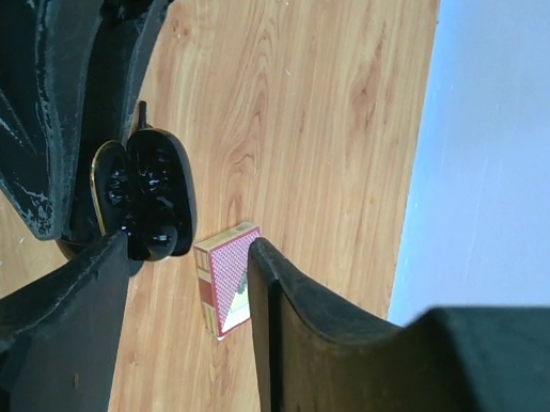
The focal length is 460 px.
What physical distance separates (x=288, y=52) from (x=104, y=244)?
37.2cm

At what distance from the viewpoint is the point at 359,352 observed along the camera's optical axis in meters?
0.047

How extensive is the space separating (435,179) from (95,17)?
0.645 meters

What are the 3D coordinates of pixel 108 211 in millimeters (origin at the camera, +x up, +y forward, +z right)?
(-2, 146, -55)

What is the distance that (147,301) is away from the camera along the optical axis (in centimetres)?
38.2

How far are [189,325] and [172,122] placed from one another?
0.188m

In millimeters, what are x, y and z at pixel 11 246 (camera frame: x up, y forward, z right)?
(-28, 287, -177)

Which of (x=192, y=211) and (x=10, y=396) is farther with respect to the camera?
(x=192, y=211)

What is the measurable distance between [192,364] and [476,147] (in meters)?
0.469

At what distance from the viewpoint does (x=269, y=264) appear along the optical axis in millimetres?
112

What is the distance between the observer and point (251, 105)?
0.429 m

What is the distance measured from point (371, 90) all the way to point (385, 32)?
7.2 centimetres

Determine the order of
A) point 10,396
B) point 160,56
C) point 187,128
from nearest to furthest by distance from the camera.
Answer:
point 10,396
point 160,56
point 187,128

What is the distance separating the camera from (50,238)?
0.486ft

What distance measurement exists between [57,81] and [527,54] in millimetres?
650

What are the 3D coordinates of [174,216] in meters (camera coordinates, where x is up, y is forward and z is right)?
(-0.004, 0.168, -0.038)

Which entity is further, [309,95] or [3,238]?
[309,95]

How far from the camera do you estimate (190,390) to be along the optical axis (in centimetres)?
44.1

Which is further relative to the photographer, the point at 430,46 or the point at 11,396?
the point at 430,46

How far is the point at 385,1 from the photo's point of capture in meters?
0.561

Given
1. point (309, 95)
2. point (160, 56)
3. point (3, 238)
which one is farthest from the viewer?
point (309, 95)

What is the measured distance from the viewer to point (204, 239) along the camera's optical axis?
41.6 centimetres

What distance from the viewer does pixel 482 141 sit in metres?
0.652
